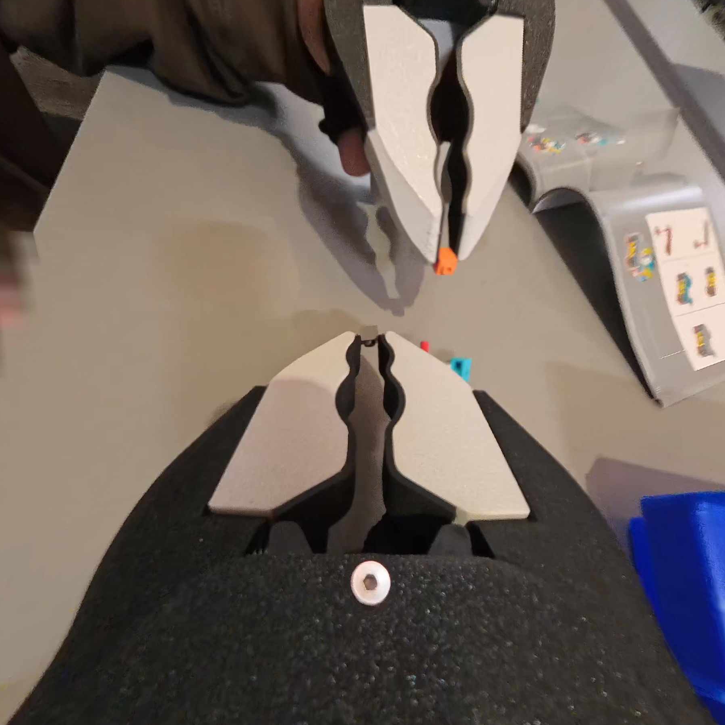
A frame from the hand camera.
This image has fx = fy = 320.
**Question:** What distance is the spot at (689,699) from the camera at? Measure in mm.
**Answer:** 43 mm

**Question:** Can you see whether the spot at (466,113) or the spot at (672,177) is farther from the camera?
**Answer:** the spot at (672,177)

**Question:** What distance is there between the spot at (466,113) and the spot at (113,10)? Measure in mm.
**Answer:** 240 mm

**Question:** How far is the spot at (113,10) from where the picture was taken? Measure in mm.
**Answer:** 201 mm

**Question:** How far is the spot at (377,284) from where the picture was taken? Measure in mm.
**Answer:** 208 mm

